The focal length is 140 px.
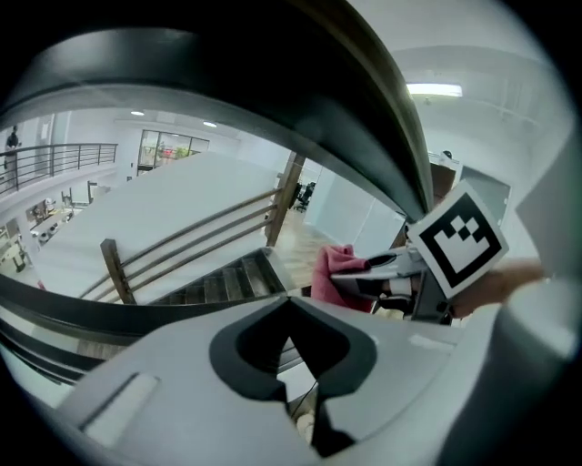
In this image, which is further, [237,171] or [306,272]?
[306,272]

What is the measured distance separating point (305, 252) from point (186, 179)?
1.647m

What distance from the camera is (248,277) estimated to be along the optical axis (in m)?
1.312

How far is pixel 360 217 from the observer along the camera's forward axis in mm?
2478

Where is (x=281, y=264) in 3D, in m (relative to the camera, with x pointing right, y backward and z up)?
(-0.067, -1.443, -0.345)

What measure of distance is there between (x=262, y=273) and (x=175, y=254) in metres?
0.981

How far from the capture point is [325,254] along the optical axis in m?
0.191

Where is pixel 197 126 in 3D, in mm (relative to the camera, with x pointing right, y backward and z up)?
(-3473, -3957, 4114)

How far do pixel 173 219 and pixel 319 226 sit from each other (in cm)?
287.3

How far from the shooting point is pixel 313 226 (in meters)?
3.335

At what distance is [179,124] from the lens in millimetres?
3550

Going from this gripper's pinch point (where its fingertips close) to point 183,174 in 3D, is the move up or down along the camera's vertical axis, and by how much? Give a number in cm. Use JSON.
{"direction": "up", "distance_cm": 57.7}

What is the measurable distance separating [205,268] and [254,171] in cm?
123.8

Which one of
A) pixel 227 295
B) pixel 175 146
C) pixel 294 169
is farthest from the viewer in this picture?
pixel 175 146

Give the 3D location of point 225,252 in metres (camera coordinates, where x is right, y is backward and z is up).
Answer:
(-0.722, -1.523, -0.239)

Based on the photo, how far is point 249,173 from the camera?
51.06 inches

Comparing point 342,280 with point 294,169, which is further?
point 294,169

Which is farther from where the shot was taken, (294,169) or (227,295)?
(294,169)

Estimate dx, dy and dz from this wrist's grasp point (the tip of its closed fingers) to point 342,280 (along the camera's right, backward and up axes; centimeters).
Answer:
(6.2, -5.5, -0.9)

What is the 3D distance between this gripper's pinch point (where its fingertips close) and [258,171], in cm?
143.0

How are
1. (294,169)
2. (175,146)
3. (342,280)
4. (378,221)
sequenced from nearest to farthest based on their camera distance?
1. (342,280)
2. (294,169)
3. (378,221)
4. (175,146)

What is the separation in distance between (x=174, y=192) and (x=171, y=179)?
12.0 centimetres

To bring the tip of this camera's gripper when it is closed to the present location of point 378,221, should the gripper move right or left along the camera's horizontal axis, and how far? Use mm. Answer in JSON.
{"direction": "right", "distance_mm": 1616}

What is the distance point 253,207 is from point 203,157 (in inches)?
27.46

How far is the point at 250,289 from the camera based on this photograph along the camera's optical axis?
1220mm

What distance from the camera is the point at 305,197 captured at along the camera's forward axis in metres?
4.360

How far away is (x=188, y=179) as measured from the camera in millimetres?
1054
